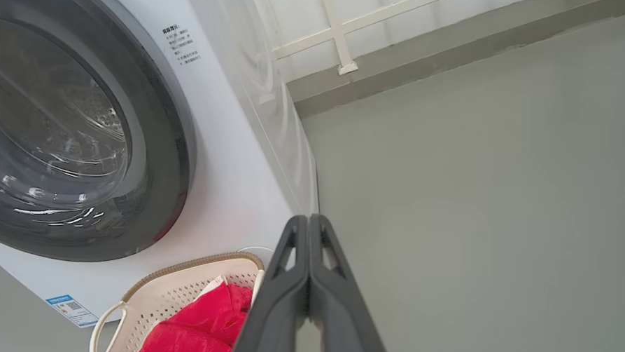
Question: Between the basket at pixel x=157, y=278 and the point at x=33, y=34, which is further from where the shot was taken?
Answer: the basket at pixel x=157, y=278

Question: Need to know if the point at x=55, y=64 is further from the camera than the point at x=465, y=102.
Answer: no

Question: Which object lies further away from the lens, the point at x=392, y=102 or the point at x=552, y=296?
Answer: the point at x=392, y=102

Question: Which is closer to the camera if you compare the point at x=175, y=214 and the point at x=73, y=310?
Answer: the point at x=175, y=214

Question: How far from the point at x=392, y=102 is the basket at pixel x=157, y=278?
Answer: 95.7 cm

